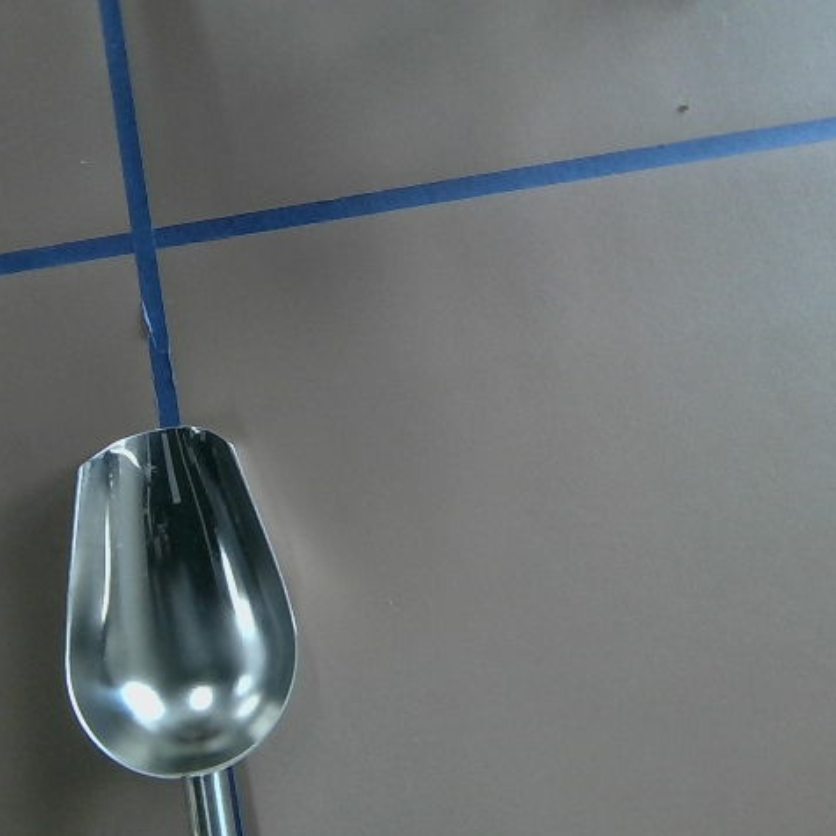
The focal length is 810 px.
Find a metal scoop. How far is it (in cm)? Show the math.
Pixel: (180, 648)
Opposite edges: (180, 427), (180, 777)
Span in the image = 777 - 427 = 350 px
Physical span ≈ 14.7 cm
Distance = focal length * physical span / span in the image = 810 * 14.7 / 350 = 34.0 cm
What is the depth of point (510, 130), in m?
0.38
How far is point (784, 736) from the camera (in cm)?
36.9
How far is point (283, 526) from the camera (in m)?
0.38
